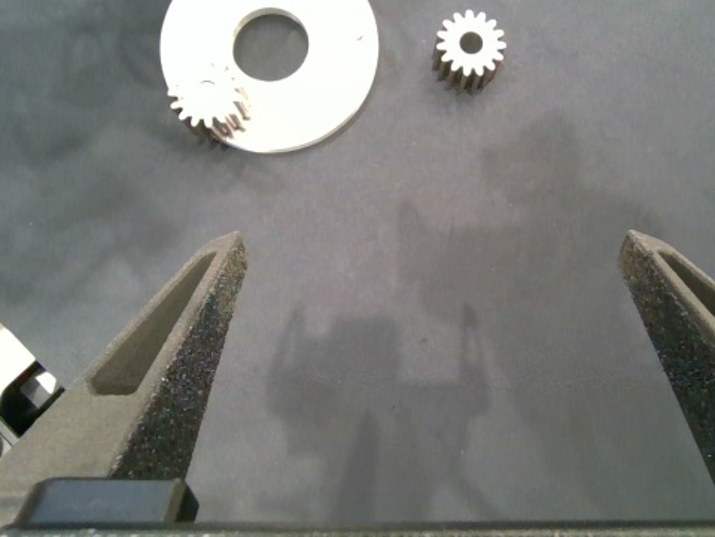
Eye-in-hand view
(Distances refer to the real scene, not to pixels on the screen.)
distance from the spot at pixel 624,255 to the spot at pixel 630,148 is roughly 22.7 cm
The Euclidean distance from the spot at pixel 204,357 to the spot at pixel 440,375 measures 21.7 cm.
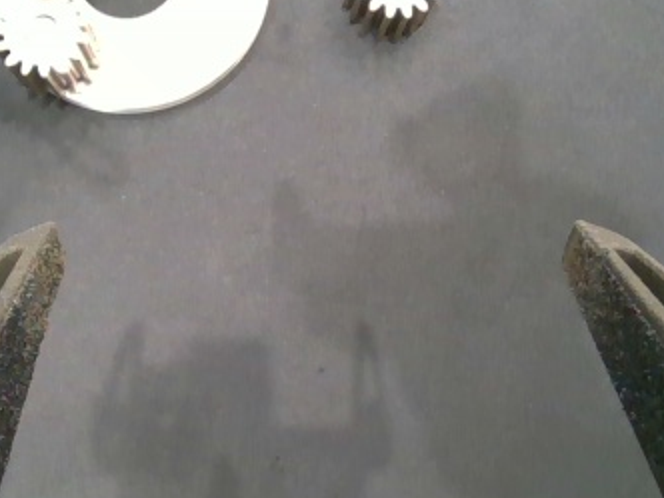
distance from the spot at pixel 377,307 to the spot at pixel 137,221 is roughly 11.9 cm
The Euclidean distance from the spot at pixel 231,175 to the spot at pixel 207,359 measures 8.7 cm.
